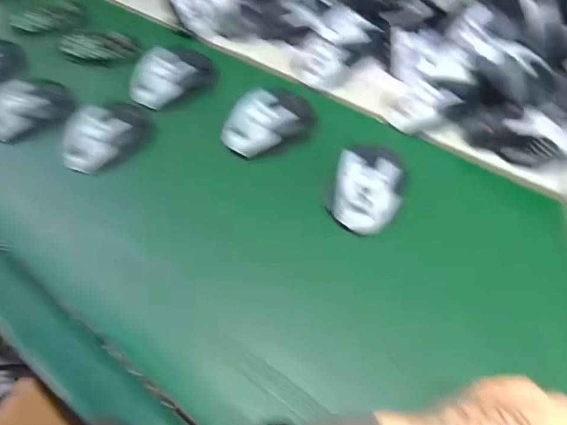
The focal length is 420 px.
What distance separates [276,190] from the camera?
0.664 meters

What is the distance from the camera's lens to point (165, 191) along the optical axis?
55.4 centimetres

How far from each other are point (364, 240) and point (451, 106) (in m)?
0.278

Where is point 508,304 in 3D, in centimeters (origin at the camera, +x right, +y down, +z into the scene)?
(34.7, 14.2, 67.4)

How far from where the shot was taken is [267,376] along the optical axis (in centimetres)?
60.6

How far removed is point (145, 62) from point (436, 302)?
1.891 feet

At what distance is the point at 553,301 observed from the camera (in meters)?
0.645

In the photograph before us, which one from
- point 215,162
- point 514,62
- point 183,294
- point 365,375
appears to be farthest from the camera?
point 365,375

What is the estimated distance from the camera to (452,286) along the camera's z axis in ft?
2.299

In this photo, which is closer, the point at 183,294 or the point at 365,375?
the point at 183,294

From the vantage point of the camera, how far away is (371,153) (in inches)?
18.16

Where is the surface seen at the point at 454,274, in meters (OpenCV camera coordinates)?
(0.276, 0.100, 0.701)

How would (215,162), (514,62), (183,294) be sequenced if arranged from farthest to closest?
(215,162) > (183,294) > (514,62)

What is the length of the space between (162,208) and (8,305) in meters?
0.211

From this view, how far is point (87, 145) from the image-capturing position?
0.490m

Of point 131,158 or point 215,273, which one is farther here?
point 215,273

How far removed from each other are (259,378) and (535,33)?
0.557 m

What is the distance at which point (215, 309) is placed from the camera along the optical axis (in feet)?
1.897

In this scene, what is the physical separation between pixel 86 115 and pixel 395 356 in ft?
1.864

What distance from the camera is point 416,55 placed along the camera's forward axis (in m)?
0.573

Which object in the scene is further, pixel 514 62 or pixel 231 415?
pixel 231 415

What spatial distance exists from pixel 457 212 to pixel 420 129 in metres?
0.241

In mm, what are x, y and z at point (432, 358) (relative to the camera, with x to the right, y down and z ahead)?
(235, 231, 683)
